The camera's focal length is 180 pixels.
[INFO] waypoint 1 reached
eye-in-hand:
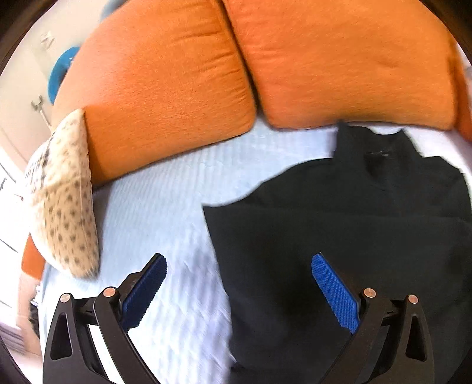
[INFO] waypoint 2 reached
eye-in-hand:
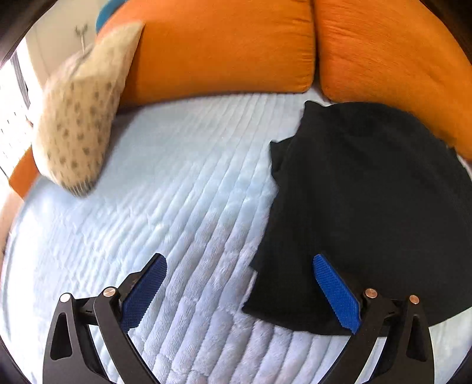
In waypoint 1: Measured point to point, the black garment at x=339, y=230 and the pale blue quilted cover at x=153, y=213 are 0.30 m apart.
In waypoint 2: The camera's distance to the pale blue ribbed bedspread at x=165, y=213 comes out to 0.20 m.
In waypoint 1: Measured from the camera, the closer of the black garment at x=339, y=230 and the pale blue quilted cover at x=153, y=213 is the black garment.
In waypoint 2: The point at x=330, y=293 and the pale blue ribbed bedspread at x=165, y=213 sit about 0.18 m from each other.
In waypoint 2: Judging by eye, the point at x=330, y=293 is 0.08 m from the camera.
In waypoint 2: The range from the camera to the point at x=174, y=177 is 0.23 m.
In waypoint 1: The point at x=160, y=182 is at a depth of 0.34 m.
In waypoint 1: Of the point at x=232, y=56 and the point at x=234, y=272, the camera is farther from the point at x=232, y=56.
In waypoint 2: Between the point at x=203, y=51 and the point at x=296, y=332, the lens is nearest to the point at x=296, y=332.
